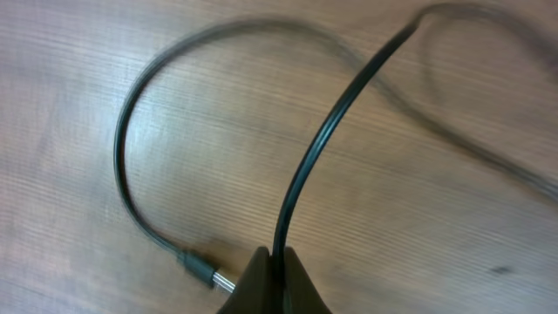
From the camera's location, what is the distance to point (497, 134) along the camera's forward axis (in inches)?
5.52

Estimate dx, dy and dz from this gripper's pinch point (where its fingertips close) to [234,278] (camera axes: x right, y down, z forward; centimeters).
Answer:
(-2.1, 2.6, 4.6)

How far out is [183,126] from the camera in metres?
0.151

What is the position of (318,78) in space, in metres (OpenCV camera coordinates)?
(0.022, -0.041, 0.150)

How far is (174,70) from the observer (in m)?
0.155

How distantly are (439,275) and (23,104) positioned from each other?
23.9 cm

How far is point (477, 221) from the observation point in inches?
5.36

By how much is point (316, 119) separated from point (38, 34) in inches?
6.65

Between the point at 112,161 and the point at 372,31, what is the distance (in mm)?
156

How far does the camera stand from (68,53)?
161mm

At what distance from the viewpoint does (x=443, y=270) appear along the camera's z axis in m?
0.135

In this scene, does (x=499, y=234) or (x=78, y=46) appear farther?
(x=78, y=46)

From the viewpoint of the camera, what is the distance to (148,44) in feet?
0.519

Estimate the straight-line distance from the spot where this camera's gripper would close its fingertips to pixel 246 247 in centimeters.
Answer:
5.1

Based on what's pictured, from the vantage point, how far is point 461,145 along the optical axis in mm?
141

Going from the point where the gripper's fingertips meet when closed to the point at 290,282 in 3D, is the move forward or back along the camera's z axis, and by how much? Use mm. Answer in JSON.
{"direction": "back", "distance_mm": 28}

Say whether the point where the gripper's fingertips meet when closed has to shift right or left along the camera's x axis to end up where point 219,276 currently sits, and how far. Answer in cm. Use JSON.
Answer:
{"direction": "left", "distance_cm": 2.8}

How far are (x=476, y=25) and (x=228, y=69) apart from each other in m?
0.133

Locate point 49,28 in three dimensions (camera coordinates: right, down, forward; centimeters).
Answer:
(-13.3, -7.5, 16.4)

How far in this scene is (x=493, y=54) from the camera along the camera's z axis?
14.5 centimetres

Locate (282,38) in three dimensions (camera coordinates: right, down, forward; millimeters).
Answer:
(4, -64, 153)

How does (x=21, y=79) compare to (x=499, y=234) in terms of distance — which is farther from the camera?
(x=21, y=79)

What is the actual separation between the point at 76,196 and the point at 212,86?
0.094 metres

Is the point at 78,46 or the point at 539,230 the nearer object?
the point at 539,230
